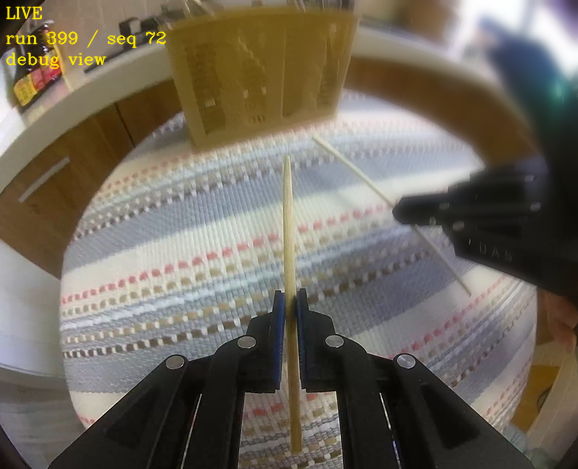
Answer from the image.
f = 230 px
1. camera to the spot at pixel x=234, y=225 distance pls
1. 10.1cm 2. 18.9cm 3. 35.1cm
2. 18.9cm
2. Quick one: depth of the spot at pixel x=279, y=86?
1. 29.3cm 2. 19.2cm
2. 19.2cm
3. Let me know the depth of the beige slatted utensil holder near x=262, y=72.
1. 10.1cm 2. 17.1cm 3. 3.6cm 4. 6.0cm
2. 17.1cm
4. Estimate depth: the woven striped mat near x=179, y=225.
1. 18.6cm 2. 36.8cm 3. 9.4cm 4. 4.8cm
1. 18.6cm
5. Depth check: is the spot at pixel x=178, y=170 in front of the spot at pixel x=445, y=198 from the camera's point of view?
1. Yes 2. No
2. No
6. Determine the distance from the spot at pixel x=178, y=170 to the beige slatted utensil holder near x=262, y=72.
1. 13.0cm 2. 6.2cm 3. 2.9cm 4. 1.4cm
1. 13.0cm
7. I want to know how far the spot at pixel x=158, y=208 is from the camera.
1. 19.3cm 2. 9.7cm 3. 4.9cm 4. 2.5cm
1. 19.3cm
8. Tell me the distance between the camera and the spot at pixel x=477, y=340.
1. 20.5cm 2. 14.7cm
2. 14.7cm
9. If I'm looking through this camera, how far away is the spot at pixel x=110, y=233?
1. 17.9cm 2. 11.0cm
1. 17.9cm
